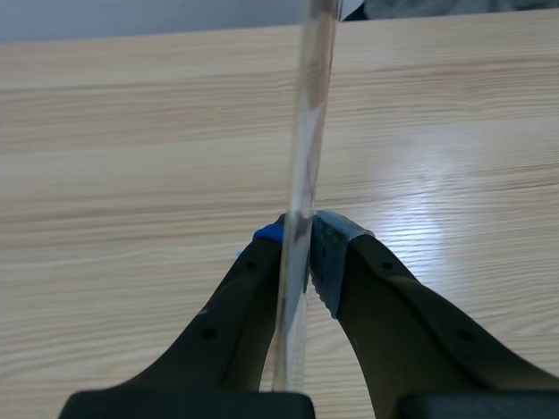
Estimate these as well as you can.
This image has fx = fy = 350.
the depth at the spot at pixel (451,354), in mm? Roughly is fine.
60
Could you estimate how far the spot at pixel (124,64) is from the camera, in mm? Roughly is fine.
331
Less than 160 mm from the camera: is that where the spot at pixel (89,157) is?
no
